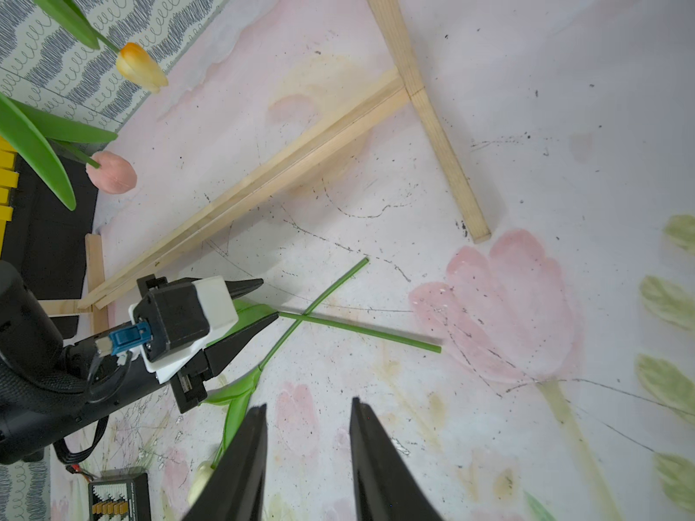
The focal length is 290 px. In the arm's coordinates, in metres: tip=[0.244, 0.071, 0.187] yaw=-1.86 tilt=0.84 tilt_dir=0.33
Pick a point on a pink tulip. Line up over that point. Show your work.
Pink tulip: pixel (501, 313)
Where the gripper would land: (422, 357)
Error right in the picture: about 0.057 m
Error up in the picture: about 0.034 m
Picture right, in the arm's axes = (cos(yaw), sin(yaw)) = (cos(-1.86), sin(-1.86)) = (-0.285, -0.958)
Picture up, in the arm's axes = (-sin(yaw), cos(yaw)) = (0.958, -0.285)
Move = error right * picture right + error up * picture up = 0.057 * (-0.285, -0.958) + 0.034 * (0.958, -0.285) = (0.016, -0.064) m
New position = tip + move = (0.244, 0.071) + (0.016, -0.064) = (0.260, 0.007) m
Length of the move = sqrt(0.016^2 + (-0.064)^2) = 0.066 m
Lined up to begin with (within 0.02 m)? 0.066 >= 0.02, so no
